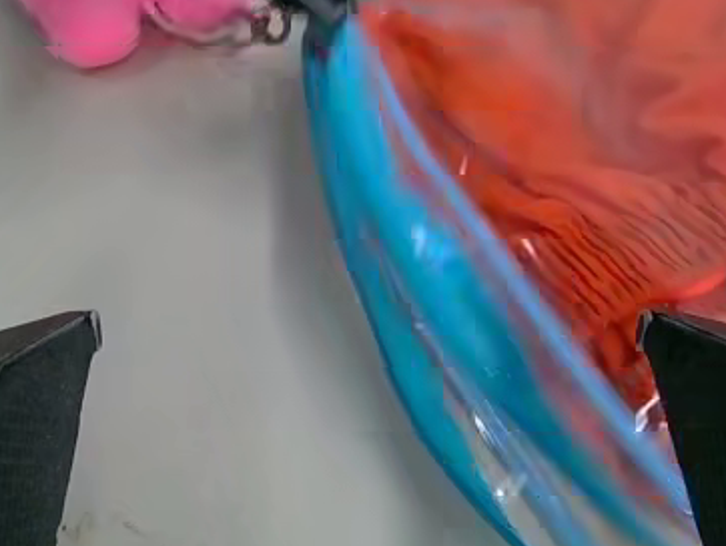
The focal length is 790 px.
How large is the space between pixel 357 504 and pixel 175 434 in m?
0.050

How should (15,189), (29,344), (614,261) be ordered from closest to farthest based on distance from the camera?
(29,344) → (614,261) → (15,189)

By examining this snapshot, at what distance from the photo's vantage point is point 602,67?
0.237 meters

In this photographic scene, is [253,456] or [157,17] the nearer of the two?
[253,456]

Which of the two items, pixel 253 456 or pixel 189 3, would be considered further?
pixel 189 3

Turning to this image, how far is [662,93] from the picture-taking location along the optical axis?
0.221 metres

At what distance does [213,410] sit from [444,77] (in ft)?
0.378

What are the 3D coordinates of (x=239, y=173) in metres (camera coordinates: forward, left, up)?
(0.254, 0.040, 0.032)

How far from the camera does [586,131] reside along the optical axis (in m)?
0.219

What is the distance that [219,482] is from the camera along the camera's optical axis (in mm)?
188

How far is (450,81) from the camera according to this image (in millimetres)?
232

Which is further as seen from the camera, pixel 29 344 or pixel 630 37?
pixel 630 37

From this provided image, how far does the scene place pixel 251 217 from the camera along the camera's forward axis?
0.792 ft

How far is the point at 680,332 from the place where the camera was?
0.320 ft

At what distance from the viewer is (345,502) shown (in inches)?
7.23

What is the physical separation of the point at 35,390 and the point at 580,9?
8.89 inches

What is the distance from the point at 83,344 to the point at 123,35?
0.707 feet

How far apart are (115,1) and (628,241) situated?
0.643ft

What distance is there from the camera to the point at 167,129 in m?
0.273

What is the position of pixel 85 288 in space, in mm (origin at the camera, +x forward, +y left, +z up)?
(230, 83, -4)

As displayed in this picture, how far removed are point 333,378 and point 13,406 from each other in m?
0.134

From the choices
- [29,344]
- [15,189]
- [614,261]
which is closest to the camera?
[29,344]

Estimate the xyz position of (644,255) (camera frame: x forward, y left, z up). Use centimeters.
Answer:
(18.6, -6.4, 0.4)
